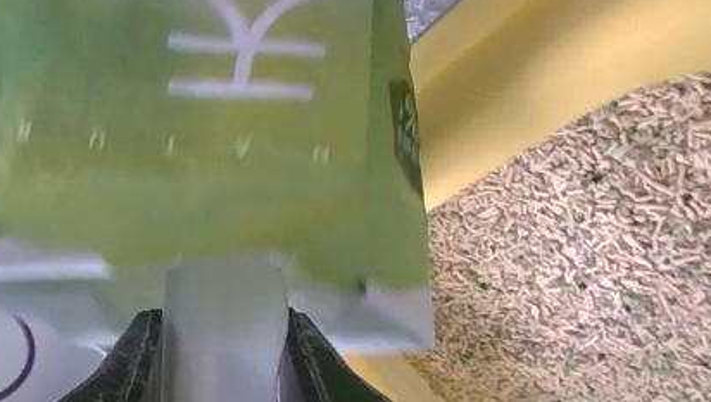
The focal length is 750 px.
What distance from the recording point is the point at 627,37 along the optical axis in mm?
145

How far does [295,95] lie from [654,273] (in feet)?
0.661

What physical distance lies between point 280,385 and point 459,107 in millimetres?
84

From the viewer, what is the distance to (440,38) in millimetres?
227

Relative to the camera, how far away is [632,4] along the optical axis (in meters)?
0.145

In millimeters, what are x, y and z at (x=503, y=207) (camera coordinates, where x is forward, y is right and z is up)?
(332, 61, -3)

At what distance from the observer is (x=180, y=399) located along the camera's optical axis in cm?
12.3

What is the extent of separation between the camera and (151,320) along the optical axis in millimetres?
130

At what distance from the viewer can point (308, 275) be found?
0.465 ft

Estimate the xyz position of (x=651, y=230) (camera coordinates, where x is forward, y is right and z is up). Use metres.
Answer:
(0.297, 0.108, -0.012)

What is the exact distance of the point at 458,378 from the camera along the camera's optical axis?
0.399 m

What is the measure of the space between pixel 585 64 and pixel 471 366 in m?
0.262

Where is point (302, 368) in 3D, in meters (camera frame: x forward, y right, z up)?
(0.110, -0.008, -0.025)

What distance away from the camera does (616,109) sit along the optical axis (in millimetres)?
290

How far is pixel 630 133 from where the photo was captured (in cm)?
29.0
